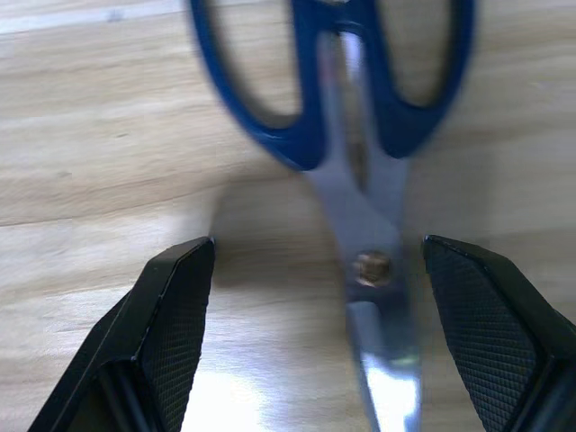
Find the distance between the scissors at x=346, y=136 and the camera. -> 10 cm
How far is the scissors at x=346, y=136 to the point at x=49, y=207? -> 9 cm
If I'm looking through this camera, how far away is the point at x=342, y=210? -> 10 cm
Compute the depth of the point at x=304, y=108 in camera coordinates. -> 10 cm
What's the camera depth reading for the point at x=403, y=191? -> 10 cm
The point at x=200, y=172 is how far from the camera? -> 11 cm
